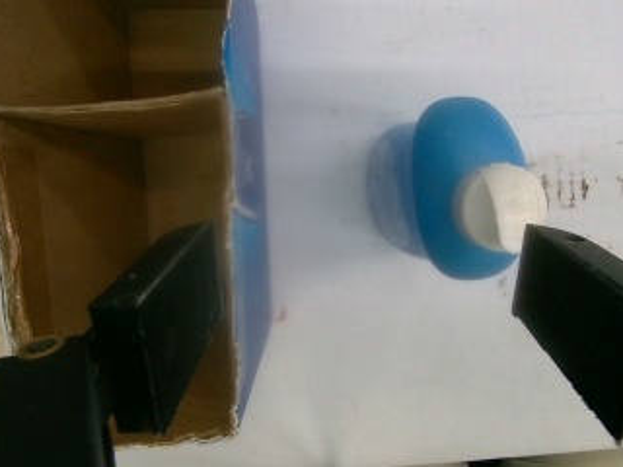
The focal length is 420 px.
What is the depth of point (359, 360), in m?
0.362
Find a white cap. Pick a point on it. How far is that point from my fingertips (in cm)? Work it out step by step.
Where the fingertips would meet: at (365, 258), depth ≈ 11.2 cm
White cap: at (501, 201), depth ≈ 15.0 cm
Forward = object depth - fingertip depth = 15.0 - 11.2 = 3.8 cm
Right of the fingertips ≈ 5.2 cm
Down from the fingertips ≈ -1.8 cm
Total distance = sqrt(forward^2 + right^2 + down^2) = sqrt(3.8^2 + 5.2^2 + (-1.8)^2) = 6.7 cm
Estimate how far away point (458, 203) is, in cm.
16.4
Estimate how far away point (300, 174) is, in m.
0.340
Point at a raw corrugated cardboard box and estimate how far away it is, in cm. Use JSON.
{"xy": [115, 80], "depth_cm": 28.7}
